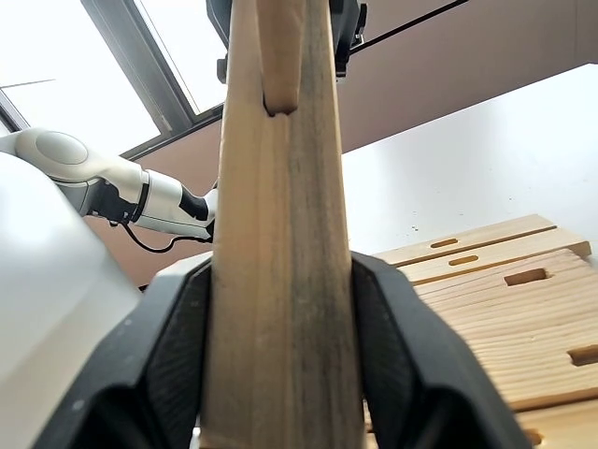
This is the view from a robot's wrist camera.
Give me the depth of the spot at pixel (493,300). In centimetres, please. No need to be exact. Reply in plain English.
The spot at pixel (493,300) has a depth from the camera of 27cm.
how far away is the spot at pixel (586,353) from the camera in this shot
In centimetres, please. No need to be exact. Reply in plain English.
The spot at pixel (586,353) has a depth from the camera of 20cm.
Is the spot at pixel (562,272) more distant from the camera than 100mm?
Yep.
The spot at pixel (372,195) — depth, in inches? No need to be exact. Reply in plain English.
The spot at pixel (372,195) sits 23in from the camera.
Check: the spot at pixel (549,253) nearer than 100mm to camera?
Nope.
